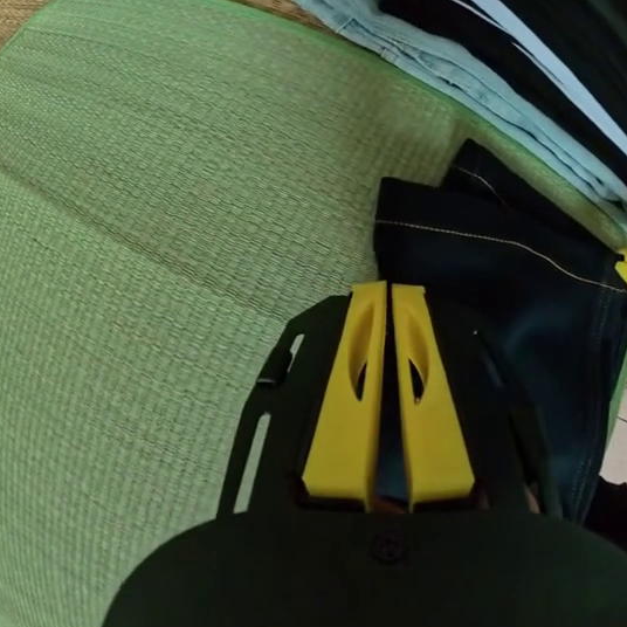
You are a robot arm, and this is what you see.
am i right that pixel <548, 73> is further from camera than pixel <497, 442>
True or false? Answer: True.
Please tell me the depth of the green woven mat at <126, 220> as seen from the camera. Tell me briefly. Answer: That's 23.7 centimetres.
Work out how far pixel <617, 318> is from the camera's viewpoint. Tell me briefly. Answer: Depth: 23.9 centimetres.
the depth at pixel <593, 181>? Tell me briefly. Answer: Depth: 24.6 centimetres.
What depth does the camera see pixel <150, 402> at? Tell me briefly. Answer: Looks like 23.5 centimetres.
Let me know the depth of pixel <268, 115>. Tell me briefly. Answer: Its depth is about 25.0 centimetres.
